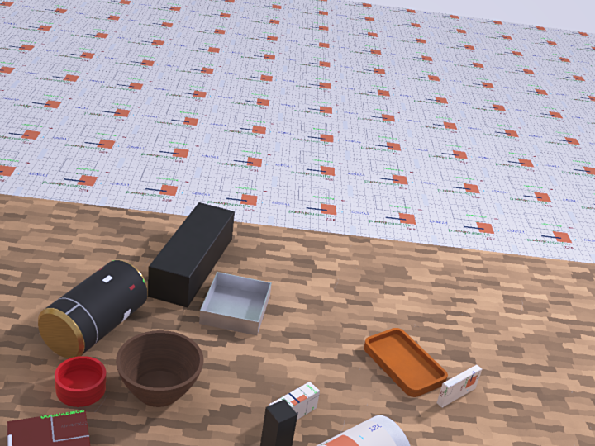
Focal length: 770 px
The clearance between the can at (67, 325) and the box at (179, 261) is 2.4 centimetres.
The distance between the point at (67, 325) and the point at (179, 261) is 17.9 centimetres.
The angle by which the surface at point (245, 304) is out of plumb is 90°.
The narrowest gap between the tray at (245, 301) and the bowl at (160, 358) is 7.9 centimetres.
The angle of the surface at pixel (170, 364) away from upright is 30°.
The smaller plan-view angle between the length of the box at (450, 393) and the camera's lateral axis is 38°.
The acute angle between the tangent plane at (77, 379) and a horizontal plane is 0°.
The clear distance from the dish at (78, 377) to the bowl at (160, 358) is 1.7 centimetres.
